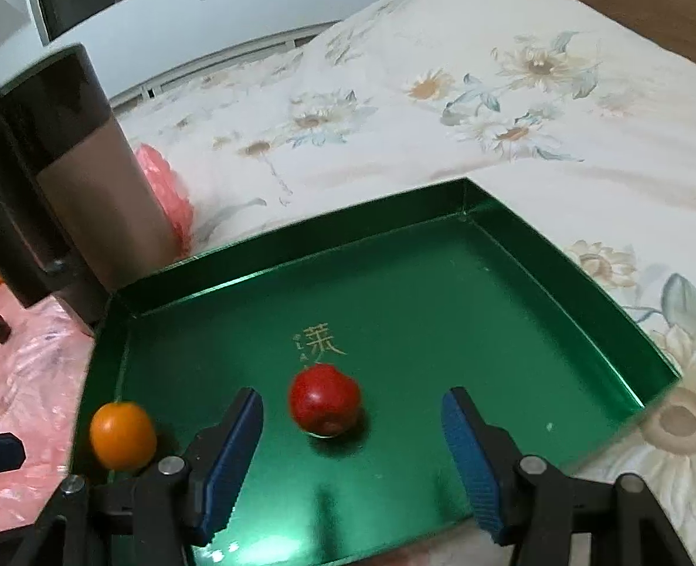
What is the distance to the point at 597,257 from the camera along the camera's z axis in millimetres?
209

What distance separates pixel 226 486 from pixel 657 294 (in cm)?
25.6

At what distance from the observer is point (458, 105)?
0.442m

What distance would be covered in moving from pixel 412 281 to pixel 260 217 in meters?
0.158

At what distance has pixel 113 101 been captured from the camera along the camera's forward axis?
4.892 ft

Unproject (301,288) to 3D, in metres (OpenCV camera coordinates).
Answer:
(-0.032, 0.004, 0.249)

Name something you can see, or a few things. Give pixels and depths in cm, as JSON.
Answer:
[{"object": "red fruit", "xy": [326, 400], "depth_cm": 14.8}, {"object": "green tray", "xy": [568, 282], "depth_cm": 18.4}, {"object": "flowered quilt", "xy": [539, 112], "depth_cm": 39.0}]

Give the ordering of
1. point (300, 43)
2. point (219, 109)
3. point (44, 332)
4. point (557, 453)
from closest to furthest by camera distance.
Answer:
point (557, 453) < point (44, 332) < point (219, 109) < point (300, 43)

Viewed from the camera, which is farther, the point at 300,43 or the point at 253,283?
the point at 300,43

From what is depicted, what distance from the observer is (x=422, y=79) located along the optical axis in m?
0.512

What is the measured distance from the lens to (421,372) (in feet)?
0.601

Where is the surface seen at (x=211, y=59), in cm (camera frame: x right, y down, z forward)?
(-71.7, -118.8, 154.8)

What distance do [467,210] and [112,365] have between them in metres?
0.295

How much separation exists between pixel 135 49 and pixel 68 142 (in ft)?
6.118

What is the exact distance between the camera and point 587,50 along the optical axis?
1.287 ft

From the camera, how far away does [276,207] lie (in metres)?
0.326

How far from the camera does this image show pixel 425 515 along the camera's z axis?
0.127m

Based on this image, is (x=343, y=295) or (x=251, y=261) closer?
(x=343, y=295)
